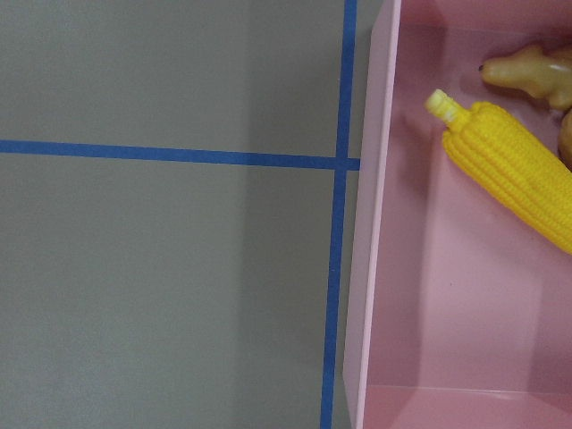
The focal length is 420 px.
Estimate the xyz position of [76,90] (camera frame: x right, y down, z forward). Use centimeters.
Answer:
(-16.7, -10.1, 33.1)

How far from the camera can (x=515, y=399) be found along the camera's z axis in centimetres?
35.5

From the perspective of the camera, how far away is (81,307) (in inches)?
13.69

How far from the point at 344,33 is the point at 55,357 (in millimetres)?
360

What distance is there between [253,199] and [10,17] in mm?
238

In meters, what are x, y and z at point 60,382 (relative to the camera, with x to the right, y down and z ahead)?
(-0.193, 0.141, 0.354)

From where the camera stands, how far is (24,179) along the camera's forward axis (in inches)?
13.25

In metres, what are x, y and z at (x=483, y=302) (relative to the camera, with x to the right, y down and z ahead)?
(0.167, 0.073, 0.353)

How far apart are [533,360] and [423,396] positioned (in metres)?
0.103

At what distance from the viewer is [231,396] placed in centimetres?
35.8

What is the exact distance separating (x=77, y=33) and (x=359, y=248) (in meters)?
0.276

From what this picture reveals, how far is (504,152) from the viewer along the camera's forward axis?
0.294 meters

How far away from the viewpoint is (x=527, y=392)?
362 mm

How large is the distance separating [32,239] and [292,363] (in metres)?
0.240

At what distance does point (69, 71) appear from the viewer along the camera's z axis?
329mm

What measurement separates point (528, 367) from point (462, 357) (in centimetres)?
6.0

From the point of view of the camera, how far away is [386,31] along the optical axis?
0.254 m

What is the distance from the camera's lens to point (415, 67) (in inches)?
13.12
